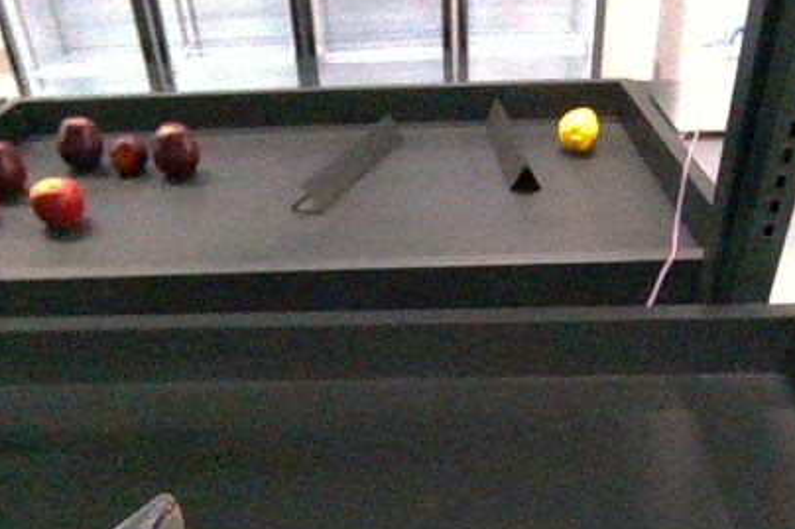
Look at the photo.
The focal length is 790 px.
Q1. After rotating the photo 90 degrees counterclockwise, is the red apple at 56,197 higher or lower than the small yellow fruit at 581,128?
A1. lower

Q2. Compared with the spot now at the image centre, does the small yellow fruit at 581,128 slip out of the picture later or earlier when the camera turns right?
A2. later

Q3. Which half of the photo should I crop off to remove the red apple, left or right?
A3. left

